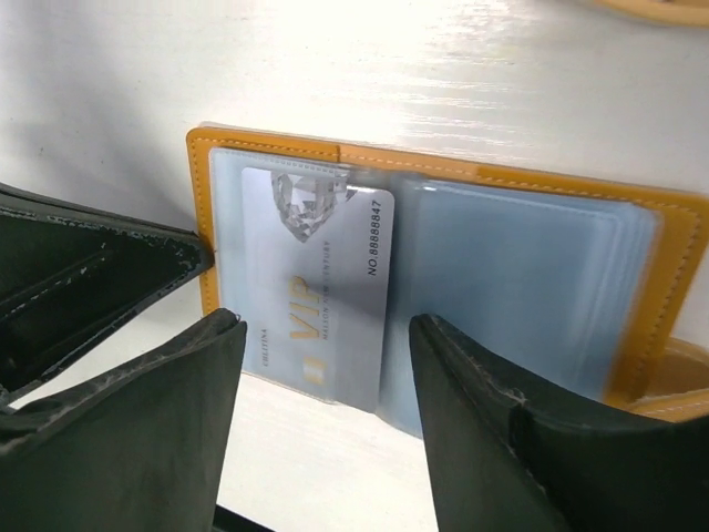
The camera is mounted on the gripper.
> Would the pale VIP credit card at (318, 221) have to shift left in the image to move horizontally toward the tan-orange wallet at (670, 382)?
no
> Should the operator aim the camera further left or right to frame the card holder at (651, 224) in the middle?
right
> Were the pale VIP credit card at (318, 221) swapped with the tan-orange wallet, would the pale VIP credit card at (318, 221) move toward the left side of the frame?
no
